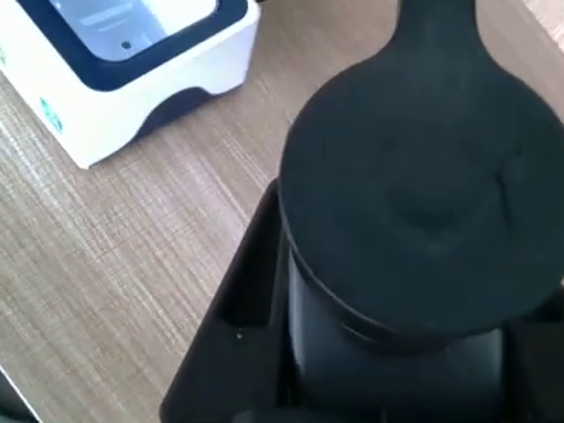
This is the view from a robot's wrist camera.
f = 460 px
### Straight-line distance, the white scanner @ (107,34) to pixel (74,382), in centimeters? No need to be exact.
approx. 16 cm

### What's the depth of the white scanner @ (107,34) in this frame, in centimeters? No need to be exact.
approx. 21 cm

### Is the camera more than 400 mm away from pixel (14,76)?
no

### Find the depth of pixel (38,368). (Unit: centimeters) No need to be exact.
approx. 22 cm

